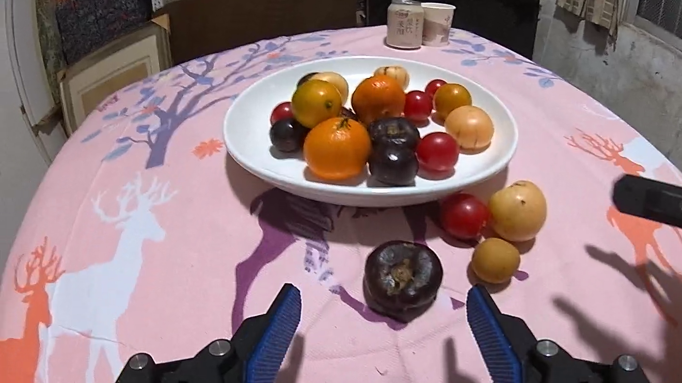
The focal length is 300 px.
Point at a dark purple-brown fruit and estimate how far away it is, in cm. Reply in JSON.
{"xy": [402, 281], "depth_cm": 14.3}
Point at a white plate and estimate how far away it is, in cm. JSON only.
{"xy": [245, 126], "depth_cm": 23.0}
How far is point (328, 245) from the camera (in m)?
0.180
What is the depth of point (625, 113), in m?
1.049
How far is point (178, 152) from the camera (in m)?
0.241
